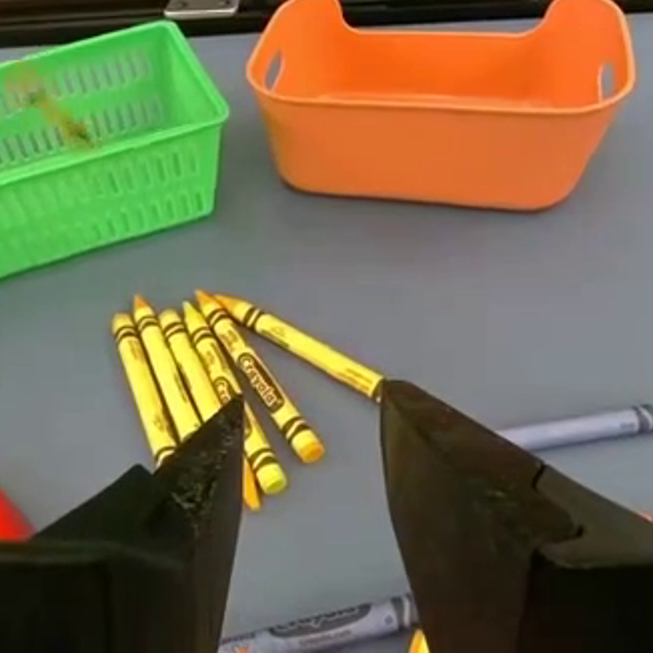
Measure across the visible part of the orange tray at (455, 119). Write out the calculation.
True size ≈ 14.1 cm
Edge pixels: (259, 102), (622, 99)
Size in pixels = √((622 − 259)² + (102 − 99)²) = 363 px
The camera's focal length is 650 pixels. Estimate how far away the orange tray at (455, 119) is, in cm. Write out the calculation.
Depth = focal length × true size ÷ size in pixels = 650 × 14.1 ÷ 363 = 25.2 cm
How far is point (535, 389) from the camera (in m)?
0.225
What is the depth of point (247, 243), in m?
0.296
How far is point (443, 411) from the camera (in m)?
0.092
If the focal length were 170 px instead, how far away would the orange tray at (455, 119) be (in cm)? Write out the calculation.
Depth = focal length × true size ÷ size in pixels = 170 × 14.1 ÷ 363 = 6.6 cm
